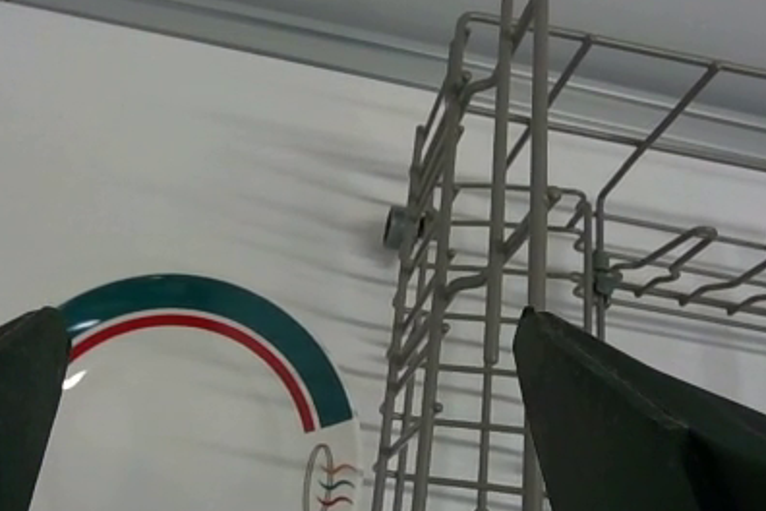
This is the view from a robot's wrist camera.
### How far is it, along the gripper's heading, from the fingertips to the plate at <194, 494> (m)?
0.066 metres.

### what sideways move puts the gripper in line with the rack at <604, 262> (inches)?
Right 6.8 inches.

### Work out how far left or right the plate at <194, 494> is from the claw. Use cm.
Left 5.7 centimetres.

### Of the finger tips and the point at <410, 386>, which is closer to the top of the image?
The finger tips.

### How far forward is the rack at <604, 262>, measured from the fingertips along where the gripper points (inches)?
7.4 inches.

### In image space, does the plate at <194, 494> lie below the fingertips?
Yes.

